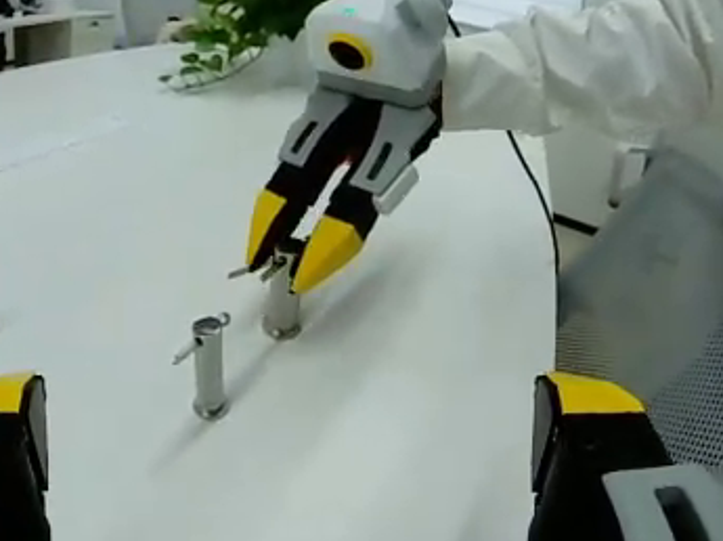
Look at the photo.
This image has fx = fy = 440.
[request] how far is it the surface at column 235, row 223 to the surface at column 522, row 388
Answer in cm. Number only.
[reply] 27.5
[request] does the surface at column 290, row 143 exceed 45 cm in distance from the camera
Yes or no?
[reply] no
[request] Tell me how far into the scene the surface at column 522, row 388 sits, measured from the camera. Answer in cm. Number only.
[reply] 28.0
[request] Does the surface at column 133, row 445 lie beyond 8.1 cm of the camera? Yes or no?
[reply] yes
[request] Estimate the camera's range to the surface at column 235, row 223. Answer in cm. Number only.
[reply] 38.5
[request] Checking: how far is the surface at column 7, row 172 from my camera right now, in cm? Number only.
[reply] 36.7
